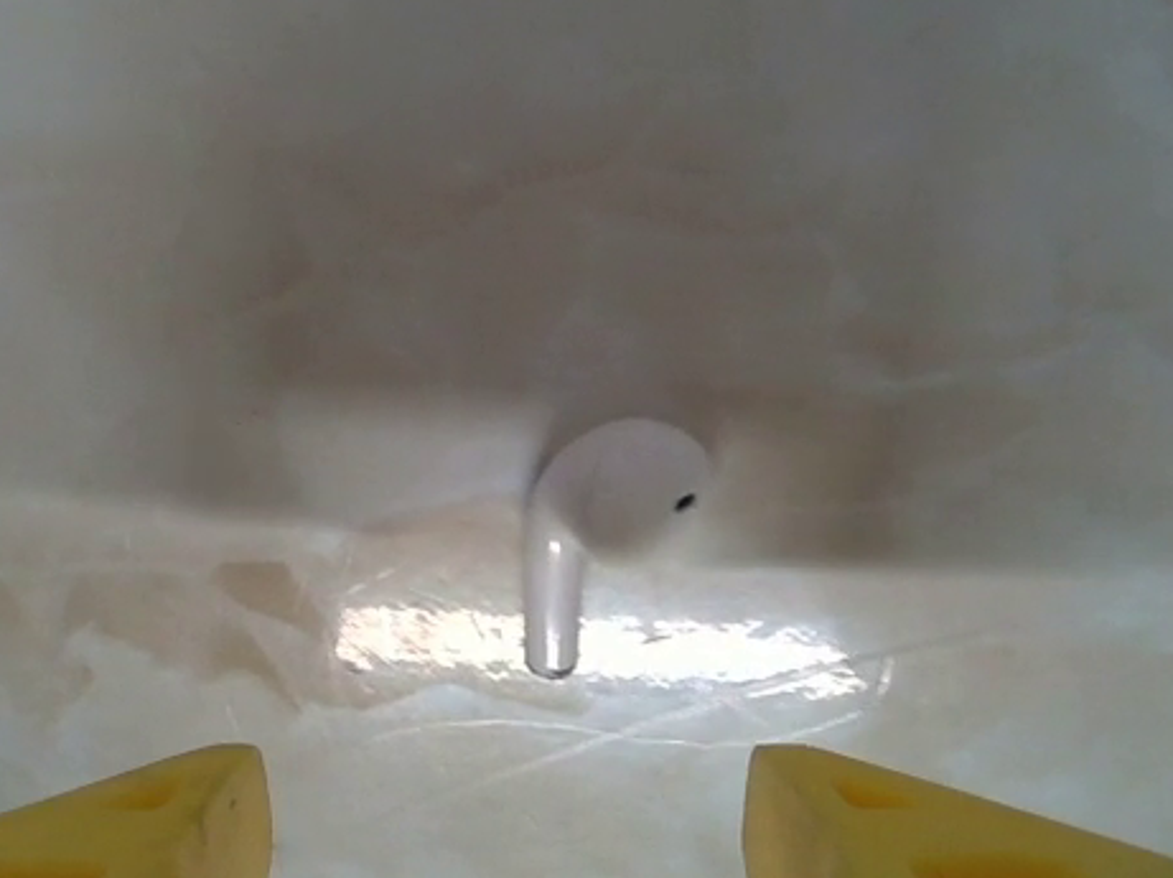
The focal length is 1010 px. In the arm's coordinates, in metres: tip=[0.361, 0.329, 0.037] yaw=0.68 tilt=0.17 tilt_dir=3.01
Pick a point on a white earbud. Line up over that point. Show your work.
White earbud: at (596, 528)
Where the gripper would land: (533, 642)
Gap right in the picture ≈ 0.007 m
Gap up in the picture ≈ 0.015 m
Picture right, in the arm's axes = (cos(yaw), sin(yaw)) = (cos(0.68), sin(0.68)) = (0.778, 0.629)
Picture up, in the arm's axes = (-sin(yaw), cos(yaw)) = (-0.629, 0.778)
Move = gap right · picture right + gap up · picture up = 0.007 · (0.778, 0.629) + 0.015 · (-0.629, 0.778) = (-0.004, 0.016) m
Target = tip + move = (0.361, 0.329) + (-0.004, 0.016) = (0.357, 0.345) m
Distance to move = √((-0.004)² + 0.016²) = 0.016 m
Lined up already (within 0.02 m)? 0.016 < 0.02, so yes
